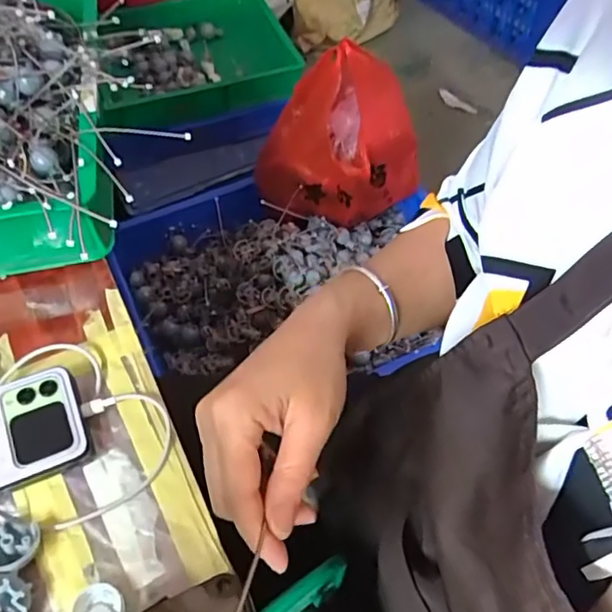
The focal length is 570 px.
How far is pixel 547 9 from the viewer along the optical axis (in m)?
2.370

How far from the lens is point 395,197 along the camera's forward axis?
110.2 cm

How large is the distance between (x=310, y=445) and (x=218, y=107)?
1101mm

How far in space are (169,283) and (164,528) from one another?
69.7 centimetres

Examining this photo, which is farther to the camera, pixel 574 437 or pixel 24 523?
pixel 24 523

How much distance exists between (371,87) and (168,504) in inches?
31.50

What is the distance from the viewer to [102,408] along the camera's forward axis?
17.55 inches

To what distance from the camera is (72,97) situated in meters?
0.568

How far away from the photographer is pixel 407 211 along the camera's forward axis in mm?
1241

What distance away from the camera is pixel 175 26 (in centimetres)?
153.9

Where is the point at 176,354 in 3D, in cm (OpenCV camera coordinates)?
(-22.6, 8.5, 100.2)

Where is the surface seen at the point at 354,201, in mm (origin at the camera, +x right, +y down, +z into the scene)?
(85, -183, 1006)

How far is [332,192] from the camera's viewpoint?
3.281 ft

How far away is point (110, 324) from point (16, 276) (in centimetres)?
11.0

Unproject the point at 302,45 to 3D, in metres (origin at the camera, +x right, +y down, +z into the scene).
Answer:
(-0.016, -1.085, 2.384)

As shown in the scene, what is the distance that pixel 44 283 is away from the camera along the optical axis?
536 millimetres

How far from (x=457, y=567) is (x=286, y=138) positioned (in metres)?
0.889

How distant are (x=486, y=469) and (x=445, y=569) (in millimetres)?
75

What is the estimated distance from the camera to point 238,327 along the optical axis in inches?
35.80

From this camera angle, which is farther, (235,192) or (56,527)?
(235,192)

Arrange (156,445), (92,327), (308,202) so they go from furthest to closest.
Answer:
(308,202), (92,327), (156,445)

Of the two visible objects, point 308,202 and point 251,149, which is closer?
point 308,202

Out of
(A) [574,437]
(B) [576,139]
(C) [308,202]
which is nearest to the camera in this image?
(A) [574,437]
